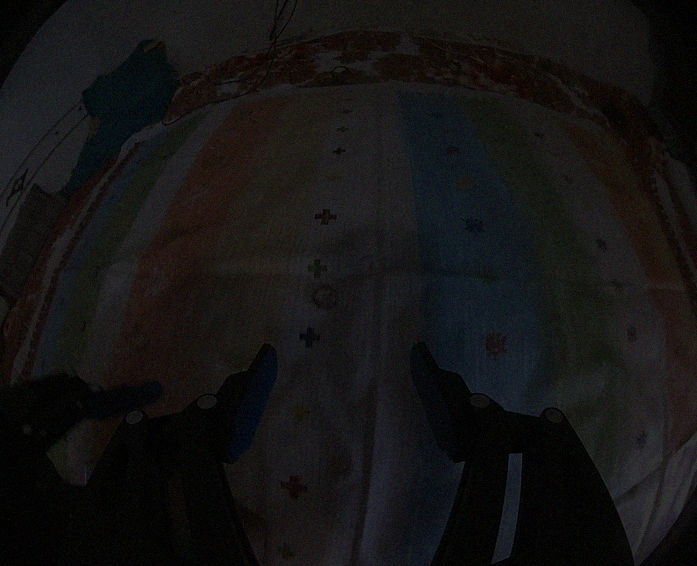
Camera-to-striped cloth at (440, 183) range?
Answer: 26.2 cm
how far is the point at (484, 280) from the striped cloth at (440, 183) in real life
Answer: 12.1 cm
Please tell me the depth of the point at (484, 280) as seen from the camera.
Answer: 20.4 cm
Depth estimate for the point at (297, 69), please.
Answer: 48.2 cm
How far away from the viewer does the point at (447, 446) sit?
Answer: 6.8 cm
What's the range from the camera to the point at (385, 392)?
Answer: 17.3 cm
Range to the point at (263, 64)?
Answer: 52.4 cm
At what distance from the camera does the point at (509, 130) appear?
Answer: 32.0 cm
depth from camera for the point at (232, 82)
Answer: 50.6 cm
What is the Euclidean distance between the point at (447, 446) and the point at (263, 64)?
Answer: 84.4 cm
